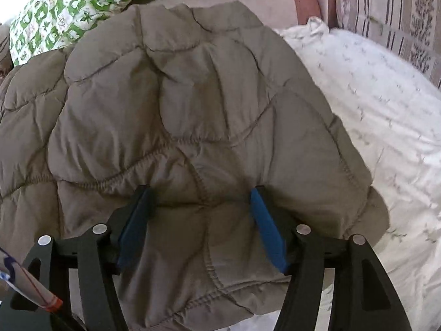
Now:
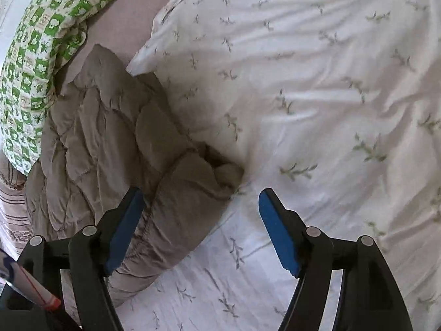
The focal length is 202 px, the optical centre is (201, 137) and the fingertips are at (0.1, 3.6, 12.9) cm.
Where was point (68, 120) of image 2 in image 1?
[178, 42]
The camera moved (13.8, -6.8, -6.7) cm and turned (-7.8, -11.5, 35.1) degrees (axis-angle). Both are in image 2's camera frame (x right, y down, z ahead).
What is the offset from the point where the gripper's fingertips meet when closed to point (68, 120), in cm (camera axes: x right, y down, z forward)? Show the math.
Same point in image 1: (178, 42)
Lens distortion: noticeable, but triangulation still works here
With the camera's turn undone = (178, 42) rotated by (7.8, 11.5, -35.1) degrees = (155, 32)
Parallax in y = 32 − 120 = -88 px
Pixels from centre = 32 − 137 = -105 px
Depth = (focal length × move down − pixels from centre × move ahead) ÷ parallax = (202 × (-6.8) − (-105) × (-6.7)) ÷ (-88) = (-1373.6 − 703.5) ÷ (-88) = -2077.1 ÷ (-88) = 23.6 cm
Right of the camera ≈ -18.4 cm
Down from the camera ≈ -2.4 cm
Offset = (right, down, depth) − fingertips = (-18.4, -2.4, 23.6) − (0.1, 3.6, 12.9) = (-18.5, -6.0, 10.7) cm
Would the fingertips close on that exact spot? no
